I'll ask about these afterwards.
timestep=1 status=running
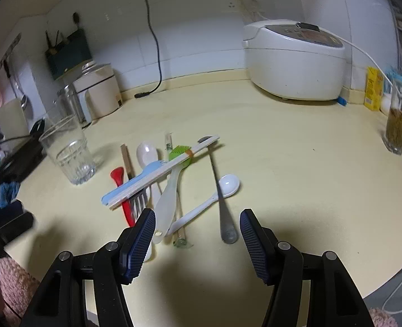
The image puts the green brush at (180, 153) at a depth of 25 cm.
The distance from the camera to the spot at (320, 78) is 27 cm.
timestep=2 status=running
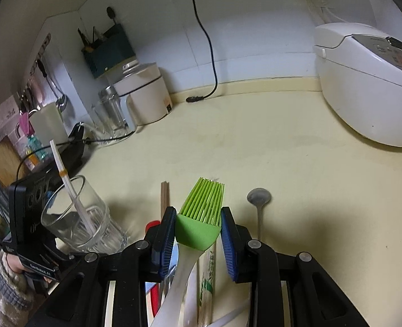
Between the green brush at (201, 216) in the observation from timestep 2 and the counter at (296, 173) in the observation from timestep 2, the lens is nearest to the green brush.
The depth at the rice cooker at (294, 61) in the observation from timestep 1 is 27 cm.
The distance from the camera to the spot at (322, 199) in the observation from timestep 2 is 17 cm.
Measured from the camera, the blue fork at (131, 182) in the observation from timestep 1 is 21 cm away.
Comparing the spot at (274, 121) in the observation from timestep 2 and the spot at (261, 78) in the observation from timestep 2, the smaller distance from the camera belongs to the spot at (274, 121) in the observation from timestep 2.
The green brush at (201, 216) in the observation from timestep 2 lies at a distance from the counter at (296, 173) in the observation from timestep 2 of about 17 cm.
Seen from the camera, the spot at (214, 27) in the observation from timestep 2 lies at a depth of 41 cm.
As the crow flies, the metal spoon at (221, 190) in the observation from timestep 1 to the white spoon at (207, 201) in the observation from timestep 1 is 2 cm.
